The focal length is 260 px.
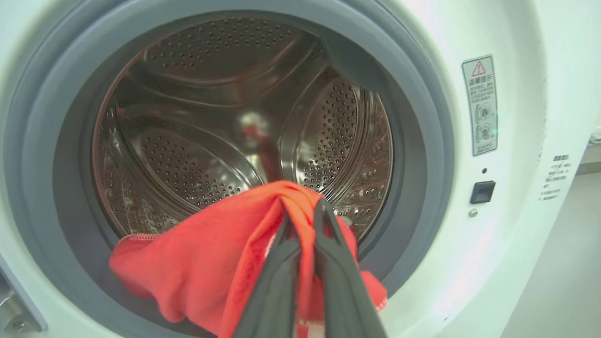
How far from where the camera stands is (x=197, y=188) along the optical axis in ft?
1.79

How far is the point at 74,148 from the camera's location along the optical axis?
173 mm

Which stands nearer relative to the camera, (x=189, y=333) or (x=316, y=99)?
(x=189, y=333)

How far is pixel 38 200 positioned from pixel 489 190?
350 millimetres

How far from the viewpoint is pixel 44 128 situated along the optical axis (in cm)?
13.9

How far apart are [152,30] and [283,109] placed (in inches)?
14.71

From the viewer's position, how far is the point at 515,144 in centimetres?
21.3

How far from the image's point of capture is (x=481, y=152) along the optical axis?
214mm

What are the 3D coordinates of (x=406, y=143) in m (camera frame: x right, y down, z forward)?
(0.097, -0.023, 0.230)

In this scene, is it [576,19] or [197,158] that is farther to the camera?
[197,158]

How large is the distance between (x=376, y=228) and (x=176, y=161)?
41.3 centimetres

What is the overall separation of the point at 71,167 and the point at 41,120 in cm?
4.7

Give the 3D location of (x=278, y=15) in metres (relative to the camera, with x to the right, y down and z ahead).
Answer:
(-0.013, -0.090, 0.146)

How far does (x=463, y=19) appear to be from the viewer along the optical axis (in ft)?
0.54

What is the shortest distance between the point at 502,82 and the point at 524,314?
0.71m

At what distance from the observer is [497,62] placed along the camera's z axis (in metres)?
0.18

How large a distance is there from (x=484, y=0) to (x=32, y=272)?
0.36m

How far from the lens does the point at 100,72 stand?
0.483 ft

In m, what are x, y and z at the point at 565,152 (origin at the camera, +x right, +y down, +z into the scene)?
(0.238, -0.015, 0.211)

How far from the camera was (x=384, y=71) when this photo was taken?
0.598ft

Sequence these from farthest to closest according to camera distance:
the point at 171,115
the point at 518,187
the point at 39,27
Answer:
1. the point at 171,115
2. the point at 518,187
3. the point at 39,27

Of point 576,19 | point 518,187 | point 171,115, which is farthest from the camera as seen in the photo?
point 171,115
